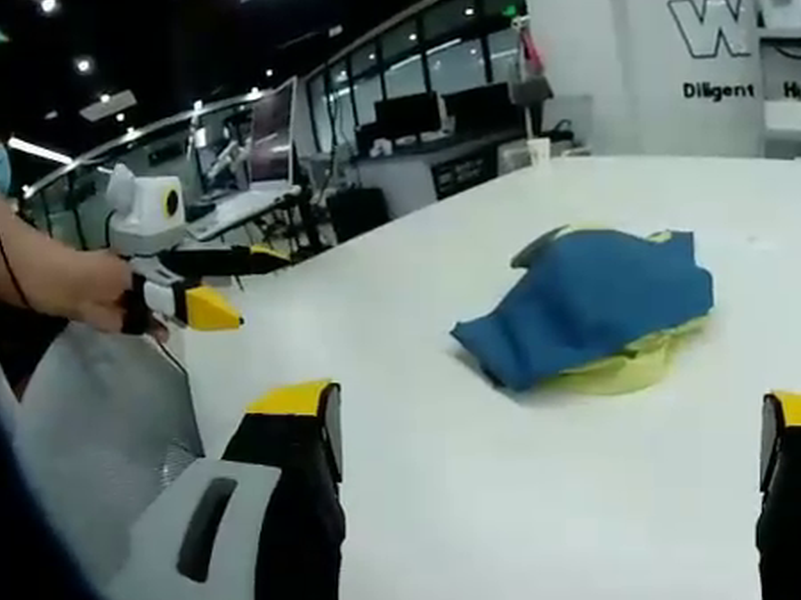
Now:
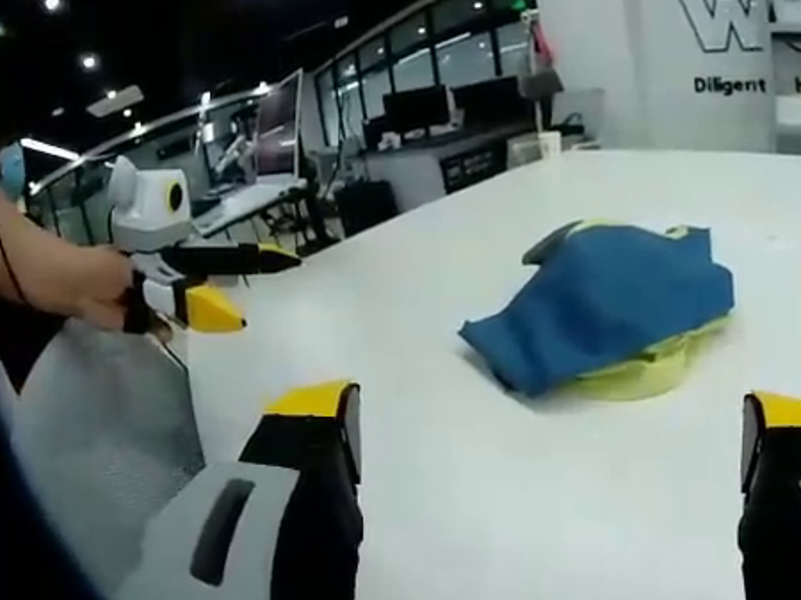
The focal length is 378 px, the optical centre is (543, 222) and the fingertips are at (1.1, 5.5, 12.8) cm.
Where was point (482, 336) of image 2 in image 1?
[472, 336]
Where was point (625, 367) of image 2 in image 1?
[607, 363]
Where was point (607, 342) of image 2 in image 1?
[591, 340]
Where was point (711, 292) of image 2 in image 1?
[691, 293]
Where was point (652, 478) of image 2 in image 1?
[634, 468]
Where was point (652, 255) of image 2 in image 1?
[635, 258]
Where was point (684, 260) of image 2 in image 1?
[666, 263]
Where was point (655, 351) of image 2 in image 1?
[636, 348]
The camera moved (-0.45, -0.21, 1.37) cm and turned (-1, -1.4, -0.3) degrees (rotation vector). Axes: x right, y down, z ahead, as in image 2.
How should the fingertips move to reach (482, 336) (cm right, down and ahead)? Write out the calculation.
In image 1: (472, 336)
Lens distortion: small
Without the rotation = (472, 336) rotated by (1, 1.4, 0.3) degrees = (481, 328)
Disparity in y = 328 - 336 = -8 px, too small to triangulate
Depth by eye ≈ 30.3 cm
Right of the camera ≈ -5.1 cm
Down from the camera ≈ 9.5 cm
Offset = (right, down, depth) - fingertips = (-5.1, 9.5, 30.3) - (1.1, 5.5, 12.8) = (-6.2, 4.0, 17.5) cm
Between the fingers? no
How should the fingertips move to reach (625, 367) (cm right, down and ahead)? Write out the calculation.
In image 1: (607, 363)
Lens distortion: small
Without the rotation = (607, 363) rotated by (1, 1.4, 0.3) degrees = (615, 356)
Disparity in y = 356 - 367 = -11 px
Pixels from centre = 356 - 222 = 134 px
Depth = (focal length * move down - pixels from centre * move ahead) / disparity = (378 * (-0.21) - 134 * 1.37) / (-11) = (-79.38 - 183.58) / (-11) = -262.96 / (-11) = 23.9 cm
Right of the camera ≈ 5.6 cm
Down from the camera ≈ 9.8 cm
Offset = (right, down, depth) - fingertips = (5.6, 9.8, 23.9) - (1.1, 5.5, 12.8) = (4.5, 4.3, 11.1) cm
Between the fingers? no
